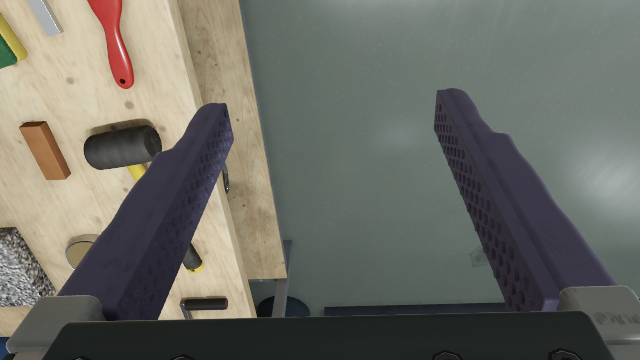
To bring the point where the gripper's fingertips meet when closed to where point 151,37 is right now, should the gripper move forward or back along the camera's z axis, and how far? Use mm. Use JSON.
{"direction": "forward", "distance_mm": 413}

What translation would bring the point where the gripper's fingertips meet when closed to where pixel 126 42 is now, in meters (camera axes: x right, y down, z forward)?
(-0.275, -0.167, 0.418)

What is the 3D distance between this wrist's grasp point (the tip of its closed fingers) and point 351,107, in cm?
145.9

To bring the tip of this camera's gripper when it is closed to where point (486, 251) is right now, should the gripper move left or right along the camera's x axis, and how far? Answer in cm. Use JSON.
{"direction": "right", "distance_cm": 3.8}

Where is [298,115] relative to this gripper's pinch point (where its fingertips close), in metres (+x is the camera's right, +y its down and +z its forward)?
(-0.088, -0.225, 1.459)

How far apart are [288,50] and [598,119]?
1200mm

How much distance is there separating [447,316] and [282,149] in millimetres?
1667

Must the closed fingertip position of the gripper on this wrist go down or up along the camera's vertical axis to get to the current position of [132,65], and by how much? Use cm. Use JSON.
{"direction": "up", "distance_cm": 14.0}

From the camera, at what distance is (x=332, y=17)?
4.647 ft

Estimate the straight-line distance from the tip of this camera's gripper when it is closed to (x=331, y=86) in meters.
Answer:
1.426

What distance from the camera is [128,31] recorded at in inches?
22.67

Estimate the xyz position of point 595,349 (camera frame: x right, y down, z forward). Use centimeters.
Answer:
(3.7, 2.3, 5.6)

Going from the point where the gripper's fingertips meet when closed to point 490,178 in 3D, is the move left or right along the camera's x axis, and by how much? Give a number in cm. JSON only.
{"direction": "right", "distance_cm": 4.0}

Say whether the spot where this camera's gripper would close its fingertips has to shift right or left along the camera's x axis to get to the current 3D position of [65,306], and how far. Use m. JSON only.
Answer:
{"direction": "left", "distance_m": 0.053}

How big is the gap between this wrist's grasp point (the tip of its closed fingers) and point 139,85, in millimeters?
541

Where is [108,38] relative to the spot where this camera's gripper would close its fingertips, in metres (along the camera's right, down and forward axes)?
(-0.292, -0.167, 0.402)

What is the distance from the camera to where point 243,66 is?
4.167 feet

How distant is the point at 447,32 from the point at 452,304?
1.418 m

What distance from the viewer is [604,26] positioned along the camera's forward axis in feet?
4.604

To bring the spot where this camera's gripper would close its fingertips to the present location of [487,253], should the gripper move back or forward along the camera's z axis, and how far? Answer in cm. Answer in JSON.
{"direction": "back", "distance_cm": 6.0}
